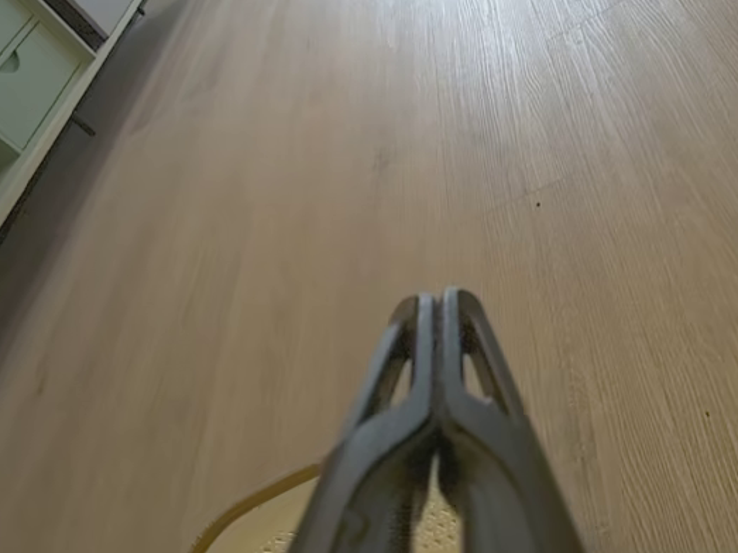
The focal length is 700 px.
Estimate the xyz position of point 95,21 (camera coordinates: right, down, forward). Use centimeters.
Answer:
(-73.8, -68.8, 187.3)

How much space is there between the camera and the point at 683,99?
73.4 centimetres

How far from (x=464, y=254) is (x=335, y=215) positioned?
0.28 m

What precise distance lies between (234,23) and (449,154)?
4.021 feet

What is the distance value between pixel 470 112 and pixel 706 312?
0.50m

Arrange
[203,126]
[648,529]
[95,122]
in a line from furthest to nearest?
1. [95,122]
2. [203,126]
3. [648,529]

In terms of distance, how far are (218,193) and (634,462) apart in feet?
3.13

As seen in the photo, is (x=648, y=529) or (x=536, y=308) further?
(x=536, y=308)

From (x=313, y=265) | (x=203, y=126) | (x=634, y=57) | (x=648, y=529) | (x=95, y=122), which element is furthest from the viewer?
(x=95, y=122)

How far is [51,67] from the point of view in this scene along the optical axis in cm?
172.8

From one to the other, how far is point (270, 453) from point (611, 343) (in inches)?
15.91

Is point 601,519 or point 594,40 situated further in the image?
point 594,40

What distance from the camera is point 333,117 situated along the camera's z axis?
3.989 ft

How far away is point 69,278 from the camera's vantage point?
1.49 metres

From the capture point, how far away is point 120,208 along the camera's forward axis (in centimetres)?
155.9

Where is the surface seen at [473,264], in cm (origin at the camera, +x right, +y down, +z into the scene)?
(11.9, -1.4, 78.8)

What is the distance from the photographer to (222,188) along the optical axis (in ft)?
4.30

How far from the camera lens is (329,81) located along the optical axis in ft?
4.36

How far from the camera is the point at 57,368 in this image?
49.72 inches

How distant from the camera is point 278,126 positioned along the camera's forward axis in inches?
52.47

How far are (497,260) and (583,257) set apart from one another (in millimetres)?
105

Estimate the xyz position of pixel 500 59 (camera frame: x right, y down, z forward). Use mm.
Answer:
(198, -326, 1010)

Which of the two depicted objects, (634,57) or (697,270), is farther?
(634,57)
